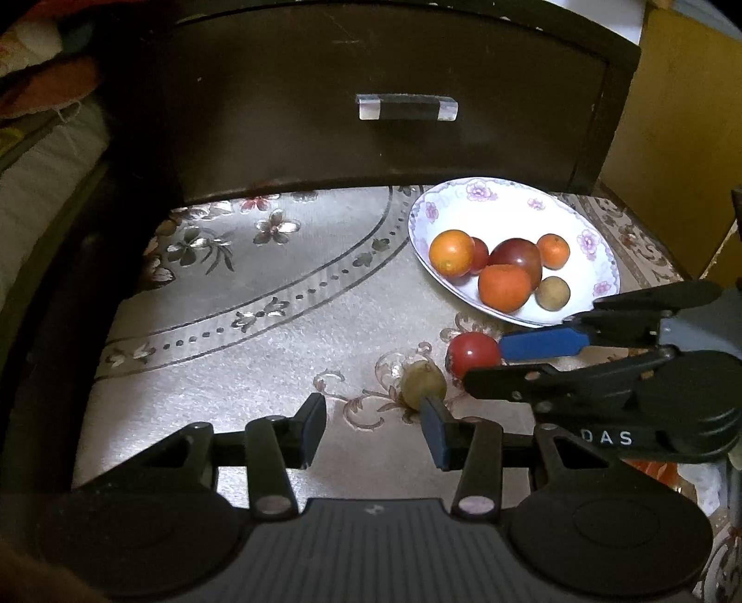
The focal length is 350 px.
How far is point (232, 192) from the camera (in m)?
0.305
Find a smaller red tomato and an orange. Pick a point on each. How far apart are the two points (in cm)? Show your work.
Smaller red tomato: pixel (480, 247), depth ~ 23.0 cm
Orange: pixel (452, 250), depth ~ 21.0 cm
Offset in the image plane ~ 2.6 cm
Depth offset = 23.0 - 21.0 = 2.0 cm
Total distance = sqrt(offset in the image plane**2 + depth offset**2) = sqrt(2.6**2 + 2.0**2) = 3.3 cm
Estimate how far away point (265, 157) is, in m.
0.283
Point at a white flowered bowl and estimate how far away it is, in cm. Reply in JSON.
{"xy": [495, 210], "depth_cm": 29.8}
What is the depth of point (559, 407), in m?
0.125
